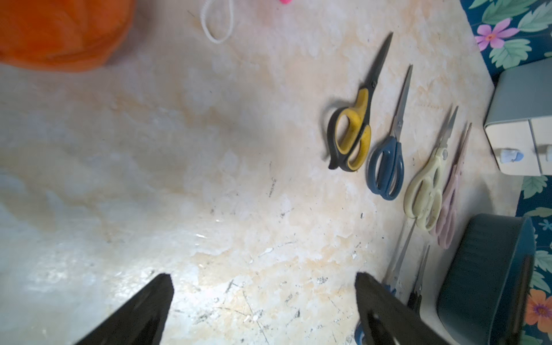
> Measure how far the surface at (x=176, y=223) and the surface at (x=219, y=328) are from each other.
9.1 cm
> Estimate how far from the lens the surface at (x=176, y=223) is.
13.8 cm
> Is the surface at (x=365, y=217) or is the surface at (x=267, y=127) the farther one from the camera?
The surface at (x=365, y=217)
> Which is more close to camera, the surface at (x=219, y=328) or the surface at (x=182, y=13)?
The surface at (x=182, y=13)
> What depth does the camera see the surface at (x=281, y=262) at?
18.2 cm
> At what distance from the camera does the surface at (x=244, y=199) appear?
16.1 cm
